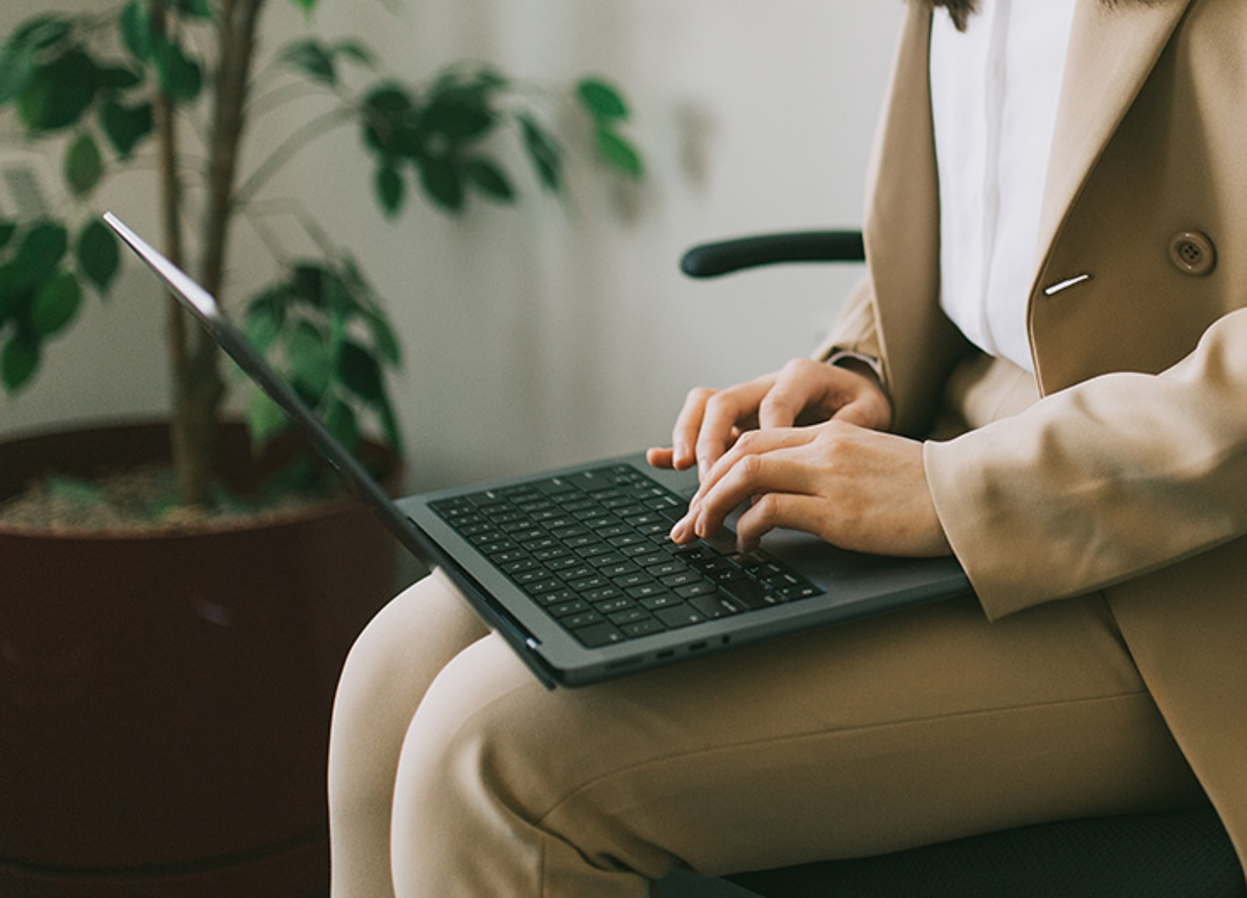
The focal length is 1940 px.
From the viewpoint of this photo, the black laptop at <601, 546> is 101.3 cm away.
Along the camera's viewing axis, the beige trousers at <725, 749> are 90.0 cm out.
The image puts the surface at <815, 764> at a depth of 91.0 cm.
